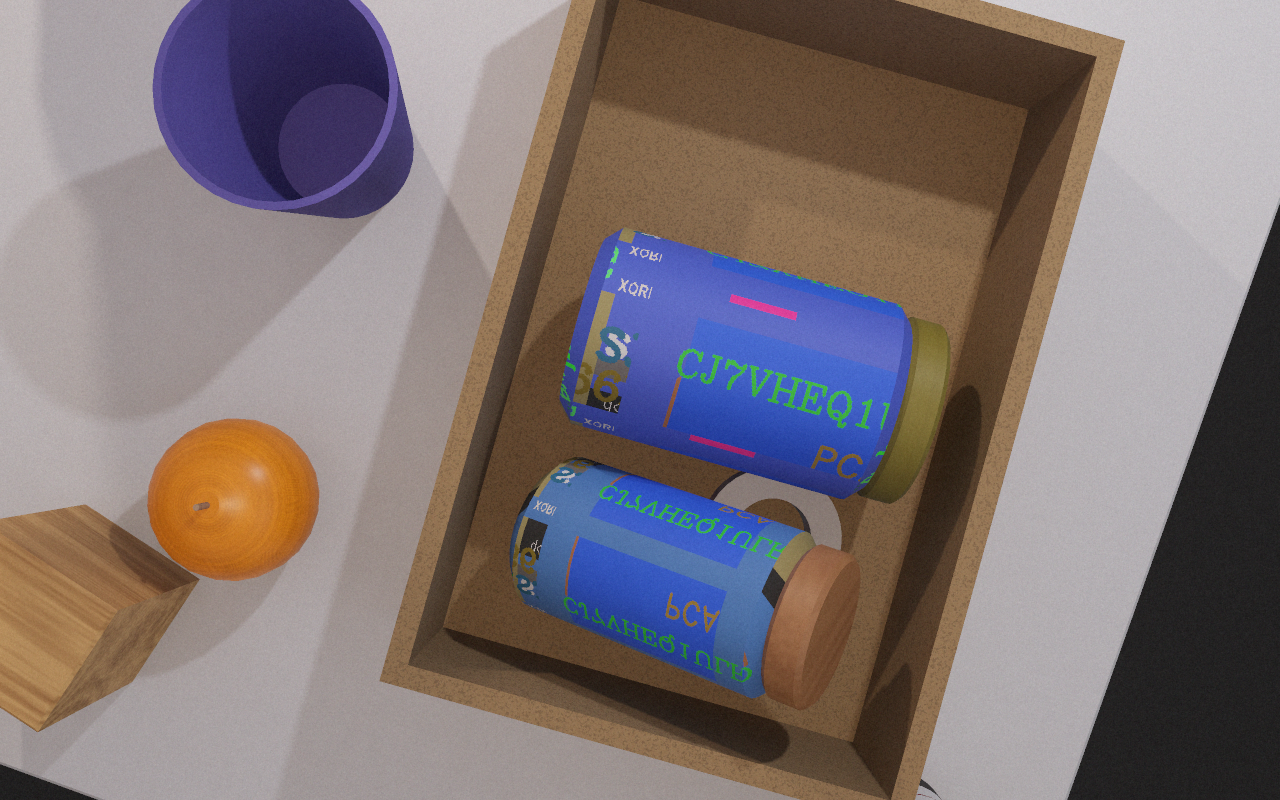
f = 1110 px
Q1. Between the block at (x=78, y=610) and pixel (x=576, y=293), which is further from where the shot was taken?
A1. pixel (x=576, y=293)

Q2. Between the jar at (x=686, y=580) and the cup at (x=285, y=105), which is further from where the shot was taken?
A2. the cup

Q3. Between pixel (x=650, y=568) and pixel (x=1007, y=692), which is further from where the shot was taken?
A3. pixel (x=1007, y=692)

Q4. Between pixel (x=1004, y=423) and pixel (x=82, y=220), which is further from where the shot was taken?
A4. pixel (x=82, y=220)

